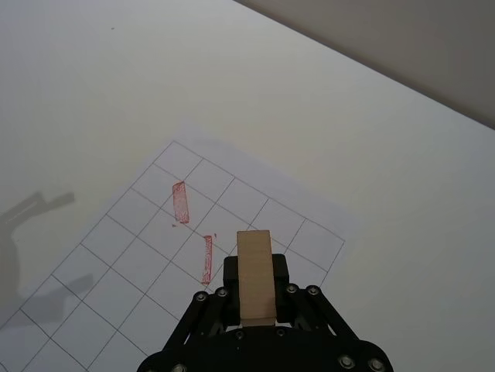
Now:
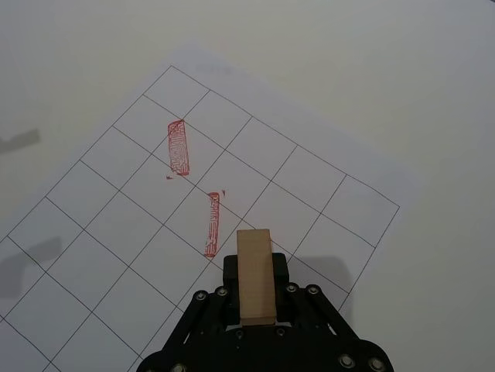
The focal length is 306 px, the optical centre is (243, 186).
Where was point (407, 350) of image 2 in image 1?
hidden
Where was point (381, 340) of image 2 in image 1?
hidden
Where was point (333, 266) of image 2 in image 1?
hidden
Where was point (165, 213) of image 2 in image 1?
[171, 252]
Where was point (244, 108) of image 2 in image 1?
[229, 171]
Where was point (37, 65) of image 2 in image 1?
[72, 142]
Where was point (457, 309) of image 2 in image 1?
[388, 315]
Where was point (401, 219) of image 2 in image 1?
[346, 250]
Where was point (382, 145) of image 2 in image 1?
[330, 195]
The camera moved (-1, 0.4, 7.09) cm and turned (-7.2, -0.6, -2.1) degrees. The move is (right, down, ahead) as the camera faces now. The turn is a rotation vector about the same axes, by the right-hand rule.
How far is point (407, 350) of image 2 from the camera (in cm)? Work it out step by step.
In image 1: hidden, so can't triangulate
Depth by eye ≈ 16.4 cm
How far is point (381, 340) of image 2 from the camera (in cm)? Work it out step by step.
In image 1: hidden, so can't triangulate
Depth by eye ≈ 16.6 cm
